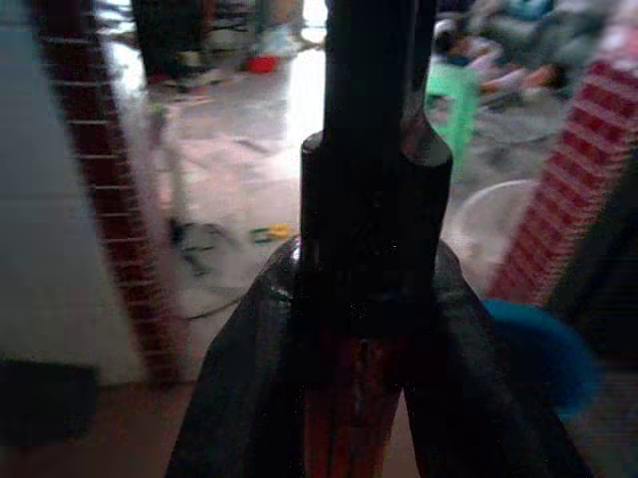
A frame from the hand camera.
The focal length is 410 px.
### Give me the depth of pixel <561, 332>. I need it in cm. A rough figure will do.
Approximately 82 cm

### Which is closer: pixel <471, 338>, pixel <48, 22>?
Pixel <471, 338>

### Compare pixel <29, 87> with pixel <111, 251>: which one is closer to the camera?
Pixel <29, 87>

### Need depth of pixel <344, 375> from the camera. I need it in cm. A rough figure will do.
Approximately 8 cm

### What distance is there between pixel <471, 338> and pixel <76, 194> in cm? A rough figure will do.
Approximately 68 cm

